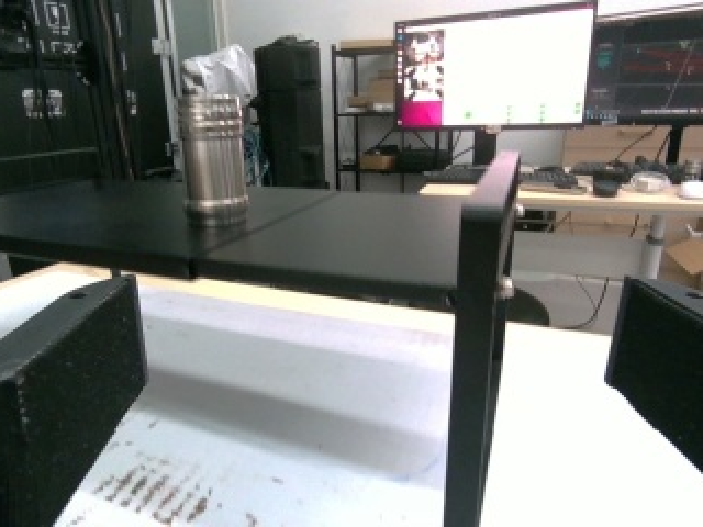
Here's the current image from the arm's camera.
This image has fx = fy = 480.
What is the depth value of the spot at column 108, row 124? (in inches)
51.8 inches
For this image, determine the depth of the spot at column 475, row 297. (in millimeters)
185 millimeters
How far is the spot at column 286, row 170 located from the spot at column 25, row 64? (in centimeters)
145.6 centimeters
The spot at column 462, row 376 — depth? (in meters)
0.197 meters
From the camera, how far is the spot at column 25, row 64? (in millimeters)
1138 millimeters
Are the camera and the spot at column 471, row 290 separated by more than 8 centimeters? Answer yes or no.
yes
